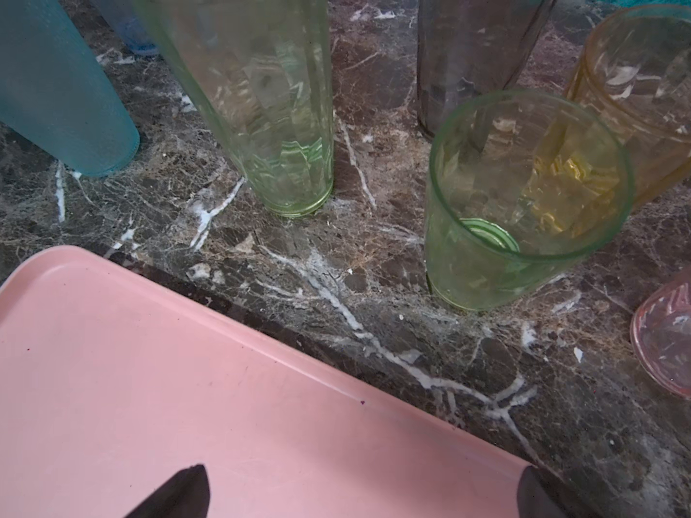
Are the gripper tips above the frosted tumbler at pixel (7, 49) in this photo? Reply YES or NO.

NO

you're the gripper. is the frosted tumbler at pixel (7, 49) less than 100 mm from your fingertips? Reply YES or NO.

NO

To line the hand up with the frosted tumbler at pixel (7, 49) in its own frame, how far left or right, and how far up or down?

189 mm to the left and 122 mm up

